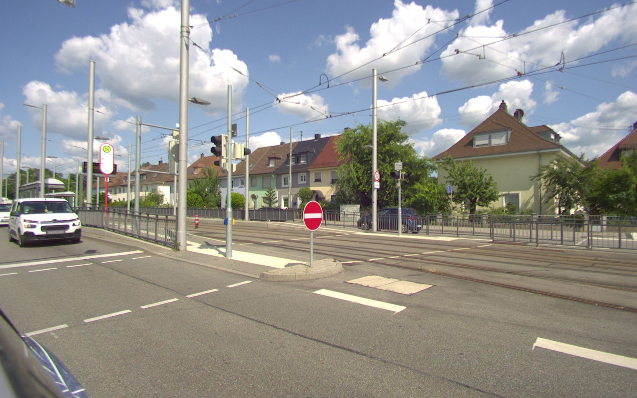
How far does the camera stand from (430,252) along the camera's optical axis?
32.9 feet

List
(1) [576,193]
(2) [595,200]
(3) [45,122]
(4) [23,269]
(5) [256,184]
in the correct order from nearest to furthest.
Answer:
(4) [23,269] < (1) [576,193] < (3) [45,122] < (2) [595,200] < (5) [256,184]

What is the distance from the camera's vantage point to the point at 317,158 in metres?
43.7

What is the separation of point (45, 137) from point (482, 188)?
3407 cm

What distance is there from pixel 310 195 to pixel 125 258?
28.2 m

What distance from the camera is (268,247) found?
35.6 feet

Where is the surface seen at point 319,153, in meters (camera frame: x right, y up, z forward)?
(0.80, 5.82, 44.56)

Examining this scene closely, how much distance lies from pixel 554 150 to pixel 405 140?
1246cm

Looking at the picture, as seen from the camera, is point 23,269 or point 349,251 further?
point 349,251

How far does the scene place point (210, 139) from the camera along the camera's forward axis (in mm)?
8383

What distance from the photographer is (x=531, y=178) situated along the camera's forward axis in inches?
1074

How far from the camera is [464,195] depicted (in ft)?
85.7

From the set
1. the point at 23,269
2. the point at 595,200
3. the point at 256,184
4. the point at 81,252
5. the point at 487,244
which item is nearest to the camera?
the point at 23,269

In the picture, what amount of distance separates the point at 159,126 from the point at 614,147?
48.7 m

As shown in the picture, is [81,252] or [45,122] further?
[45,122]

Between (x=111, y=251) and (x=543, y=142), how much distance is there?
30.3 metres

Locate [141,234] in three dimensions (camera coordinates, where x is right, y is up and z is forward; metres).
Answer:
(-6.08, -1.28, 11.69)

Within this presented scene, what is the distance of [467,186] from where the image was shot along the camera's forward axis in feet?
85.8

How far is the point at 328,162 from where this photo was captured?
136ft

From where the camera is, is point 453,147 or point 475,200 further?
point 453,147

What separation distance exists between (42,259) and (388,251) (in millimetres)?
9654

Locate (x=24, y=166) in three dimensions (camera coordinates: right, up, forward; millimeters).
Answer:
(-29434, 3054, 33640)

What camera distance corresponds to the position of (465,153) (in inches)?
1218
